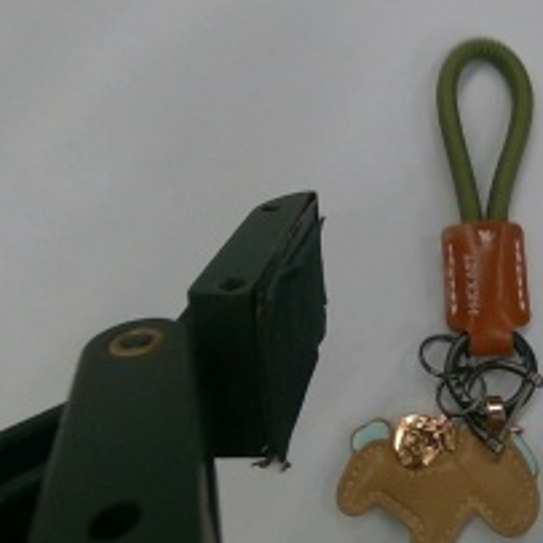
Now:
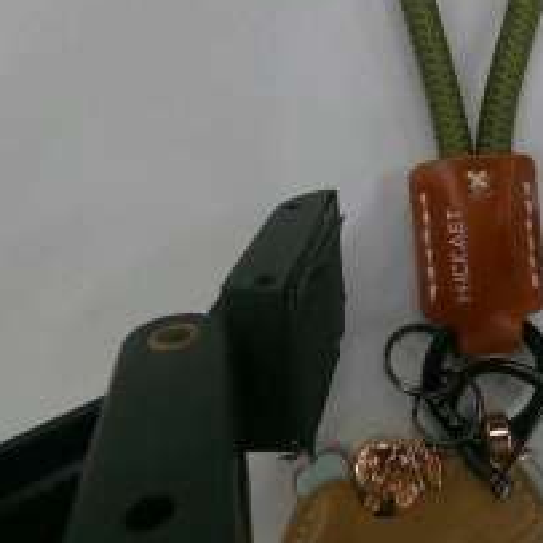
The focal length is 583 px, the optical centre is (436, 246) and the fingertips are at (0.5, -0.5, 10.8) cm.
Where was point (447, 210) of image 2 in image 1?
[465, 254]
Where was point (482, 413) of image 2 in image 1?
[485, 395]
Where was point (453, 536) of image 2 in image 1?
[461, 486]
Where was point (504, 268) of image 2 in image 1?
[500, 295]
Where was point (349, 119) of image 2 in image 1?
[404, 200]
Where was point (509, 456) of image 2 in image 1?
[502, 425]
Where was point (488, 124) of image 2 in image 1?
[493, 203]
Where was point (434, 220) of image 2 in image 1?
[457, 262]
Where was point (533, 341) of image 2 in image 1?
[520, 345]
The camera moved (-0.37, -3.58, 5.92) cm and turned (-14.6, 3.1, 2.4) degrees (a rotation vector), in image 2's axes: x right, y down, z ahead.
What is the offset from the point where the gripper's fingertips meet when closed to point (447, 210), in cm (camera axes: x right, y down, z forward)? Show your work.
Same point in image 1: (465, 254)
Lens distortion: small
Without the rotation = (465, 254) rotated by (14.6, -3.1, -2.4) degrees = (431, 102)
Shift in y = 102 - 210 = -108 px
Pixels from centre = 102 - 246 = -144 px
Depth = (focal length * move down - pixels from centre * move ahead) / shift = (583 * (-3.58) - (-144) * 5.92) / (-108) = (-2087.14 - (-852.48)) / (-108) = -1234.66 / (-108) = 11.4 cm
Right of the camera = (x - centre x) * depth / focal length = (447 - 436) * 11.4 / 583 = 0.2 cm
Down from the camera = (y - centre y) * depth / focal length = (210 - 246) * 11.4 / 583 = -0.7 cm
From the fingertips = (right, down, depth) - fingertips = (0.2, -0.7, 11.4) - (0.5, -0.5, 10.8) = (-0.3, -0.2, 0.6) cm
Between the fingers? maybe
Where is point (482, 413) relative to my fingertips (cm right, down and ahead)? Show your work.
Same point in image 1: (485, 395)
Lens distortion: small
Without the rotation = (485, 395) rotated by (14.6, -3.1, -2.4) degrees = (455, 242)
Shift in y = 242 - 413 = -171 px
Pixels from centre = 242 - 246 = -4 px
Depth = (focal length * move down - pixels from centre * move ahead) / shift = (583 * (-3.58) - (-4) * 5.92) / (-171) = (-2087.14 - (-23.68)) / (-171) = -2063.46 / (-171) = 12.1 cm
Right of the camera = (x - centre x) * depth / focal length = (482 - 436) * 12.1 / 583 = 1.0 cm
Down from the camera = (y - centre y) * depth / focal length = (413 - 246) * 12.1 / 583 = 3.5 cm
From the fingertips = (right, down, depth) - fingertips = (1.0, 3.5, 12.1) - (0.5, -0.5, 10.8) = (0.5, 4.0, 1.3) cm
Between the fingers? no
